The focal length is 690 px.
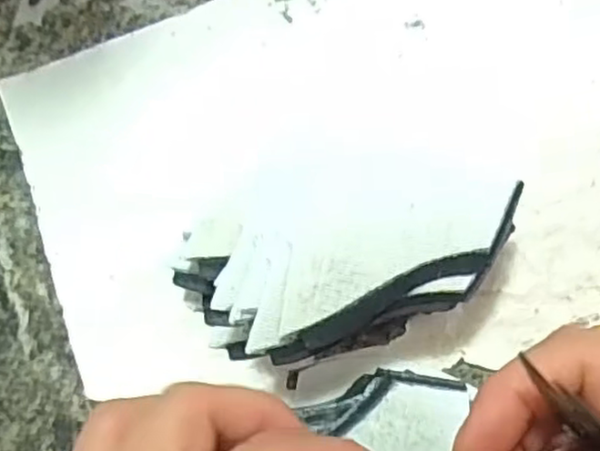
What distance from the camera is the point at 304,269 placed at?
0.746ft

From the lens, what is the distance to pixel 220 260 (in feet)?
0.817

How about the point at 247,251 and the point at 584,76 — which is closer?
the point at 247,251

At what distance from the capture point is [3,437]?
0.890 feet

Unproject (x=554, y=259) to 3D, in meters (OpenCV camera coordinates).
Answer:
(0.102, 0.014, 0.269)

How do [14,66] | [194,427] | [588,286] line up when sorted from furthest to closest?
[14,66] → [588,286] → [194,427]

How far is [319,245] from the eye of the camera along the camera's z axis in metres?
0.229

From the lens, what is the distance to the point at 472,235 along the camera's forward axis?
22.9 centimetres

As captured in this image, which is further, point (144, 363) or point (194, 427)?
point (144, 363)

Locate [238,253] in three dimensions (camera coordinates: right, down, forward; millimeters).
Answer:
(-22, 10, 243)

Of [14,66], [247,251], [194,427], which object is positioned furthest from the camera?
[14,66]

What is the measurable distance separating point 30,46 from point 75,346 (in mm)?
130

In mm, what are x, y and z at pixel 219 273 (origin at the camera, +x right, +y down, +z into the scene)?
(-28, 18, 246)

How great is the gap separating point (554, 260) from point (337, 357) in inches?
3.75

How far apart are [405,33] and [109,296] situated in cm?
16.4

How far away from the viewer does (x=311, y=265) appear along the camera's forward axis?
0.227 metres

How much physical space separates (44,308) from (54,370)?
0.025 m

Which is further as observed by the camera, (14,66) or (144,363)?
(14,66)

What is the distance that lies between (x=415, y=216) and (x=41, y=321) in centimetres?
15.7

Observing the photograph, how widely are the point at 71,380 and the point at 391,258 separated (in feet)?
0.458

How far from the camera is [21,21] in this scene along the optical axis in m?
0.307

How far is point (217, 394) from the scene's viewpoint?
0.208m

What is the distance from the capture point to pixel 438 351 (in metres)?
0.265
